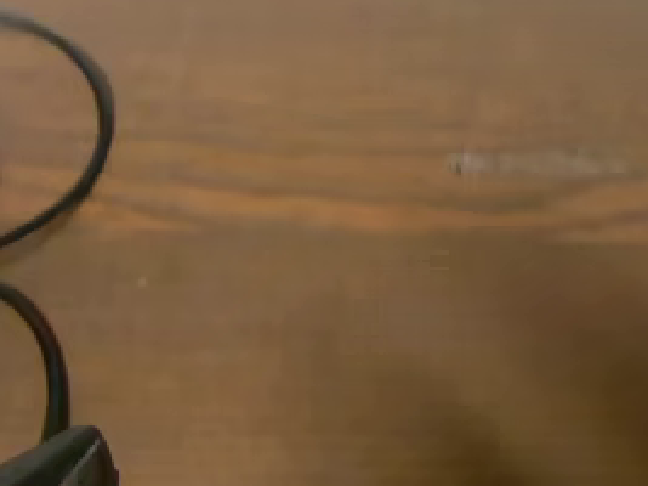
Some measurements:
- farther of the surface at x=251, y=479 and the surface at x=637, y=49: surface at x=637, y=49
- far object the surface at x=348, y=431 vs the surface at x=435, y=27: surface at x=435, y=27
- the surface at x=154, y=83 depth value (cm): 40
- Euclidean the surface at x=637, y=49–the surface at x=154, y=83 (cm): 24
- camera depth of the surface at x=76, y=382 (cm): 30
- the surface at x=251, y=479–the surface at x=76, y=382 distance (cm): 7
